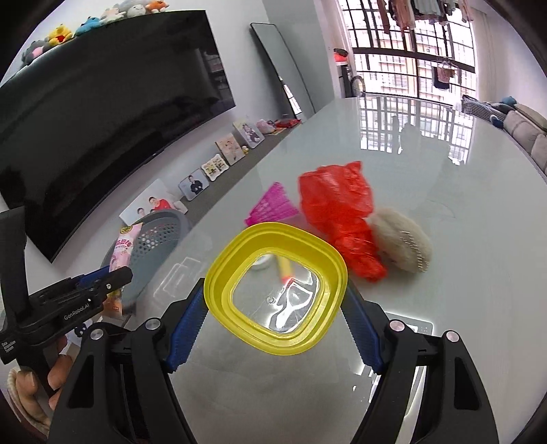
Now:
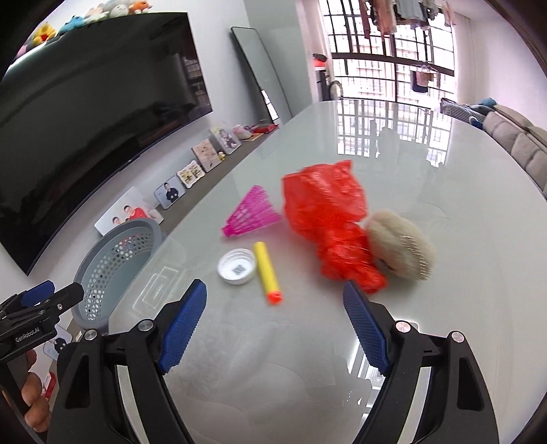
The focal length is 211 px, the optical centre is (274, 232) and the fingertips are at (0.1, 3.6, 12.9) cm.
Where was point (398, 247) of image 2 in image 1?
[397, 241]
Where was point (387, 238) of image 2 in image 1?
[388, 233]
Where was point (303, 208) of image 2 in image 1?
[316, 204]
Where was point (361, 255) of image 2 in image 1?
[365, 247]
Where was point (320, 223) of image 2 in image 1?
[330, 217]
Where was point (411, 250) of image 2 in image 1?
[408, 244]
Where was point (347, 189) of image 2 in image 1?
[356, 187]
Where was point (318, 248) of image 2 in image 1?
[328, 239]
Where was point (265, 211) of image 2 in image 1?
[284, 206]
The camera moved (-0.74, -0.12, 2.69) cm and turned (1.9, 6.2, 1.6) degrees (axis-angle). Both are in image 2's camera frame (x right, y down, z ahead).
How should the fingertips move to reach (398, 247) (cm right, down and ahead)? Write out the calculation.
Match in image 1: (397, 241)
Lens distortion: noticeable, but triangulation still works here
Corrected for the turn = (397, 241) rotated by (-1.9, -6.2, -1.6) degrees = (369, 244)
Disparity in x = 369 - 398 = -29 px
Pixels from centre = 369 - 274 = 95 px
Depth = (focal length * move right - pixels from centre * move ahead) / disparity = (211 * (-0.74) - 95 * 2.69) / (-29) = (-156.14 - 255.55) / (-29) = -411.69 / (-29) = 14.2 cm
Right of the camera ≈ 9.5 cm
Down from the camera ≈ 1.1 cm
Offset = (right, down, depth) - fingertips = (9.5, 1.1, 14.2) - (0.1, 3.6, 12.9) = (9.4, -2.5, 1.3) cm
Would the fingertips close on that exact spot? no
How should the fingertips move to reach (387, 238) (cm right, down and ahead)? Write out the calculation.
Match in image 1: (388, 233)
Lens distortion: noticeable, but triangulation still works here
Corrected for the turn = (388, 233) rotated by (-1.9, -6.2, -1.6) degrees = (360, 237)
Disparity in x = 360 - 387 = -27 px
Pixels from centre = 360 - 274 = 86 px
Depth = (focal length * move right - pixels from centre * move ahead) / disparity = (211 * (-0.74) - 86 * 2.69) / (-27) = (-156.14 - 231.34) / (-27) = -387.48 / (-27) = 14.4 cm
Right of the camera ≈ 8.7 cm
Down from the camera ≈ 0.5 cm
Offset = (right, down, depth) - fingertips = (8.7, 0.5, 14.4) - (0.1, 3.6, 12.9) = (8.6, -3.1, 1.5) cm
Would the fingertips close on that exact spot? no
